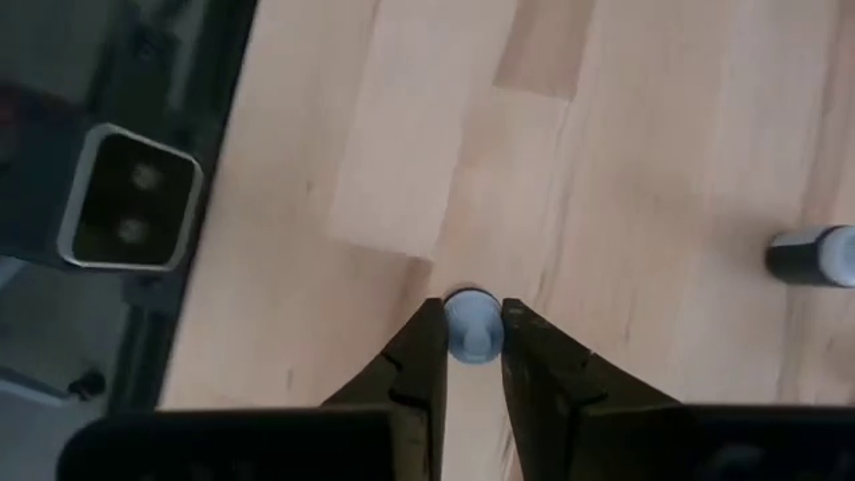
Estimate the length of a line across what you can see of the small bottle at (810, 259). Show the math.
Physical size ≈ 1.7 cm
Edges: (810, 229), (810, 283)
Size in the image = 283 − 229 = 54 px
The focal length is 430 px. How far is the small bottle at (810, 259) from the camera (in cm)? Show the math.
Distance = focal length × physical size / size in the image = 430 × 1.7 / 54 = 13.5 cm
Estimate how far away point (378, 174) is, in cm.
16.7
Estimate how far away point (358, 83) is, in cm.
17.0
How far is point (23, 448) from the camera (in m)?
0.17
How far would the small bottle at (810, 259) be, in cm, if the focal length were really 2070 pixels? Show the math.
Distance = focal length × physical size / size in the image = 2070 × 1.7 / 54 = 65.2 cm
